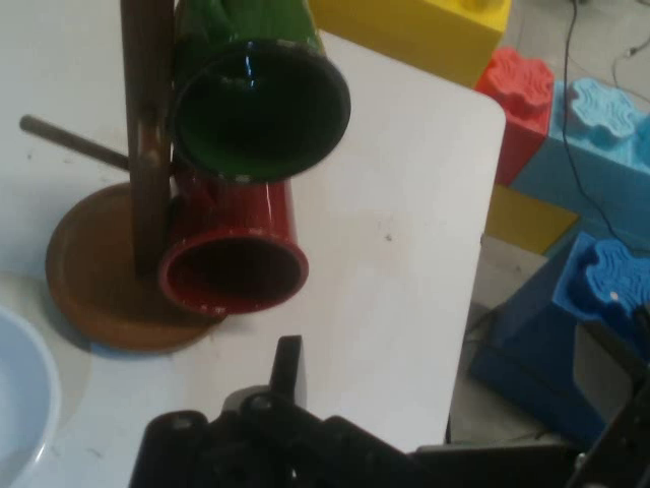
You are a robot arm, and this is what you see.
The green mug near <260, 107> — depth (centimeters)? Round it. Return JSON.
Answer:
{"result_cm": 36}
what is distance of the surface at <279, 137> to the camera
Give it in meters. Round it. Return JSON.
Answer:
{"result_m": 0.35}
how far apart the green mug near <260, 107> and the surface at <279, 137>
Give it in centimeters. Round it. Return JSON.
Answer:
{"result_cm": 3}
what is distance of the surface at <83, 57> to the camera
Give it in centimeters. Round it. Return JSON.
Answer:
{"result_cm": 60}
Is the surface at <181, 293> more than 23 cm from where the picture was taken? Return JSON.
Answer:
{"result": true}
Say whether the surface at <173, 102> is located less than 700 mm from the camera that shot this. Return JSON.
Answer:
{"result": true}
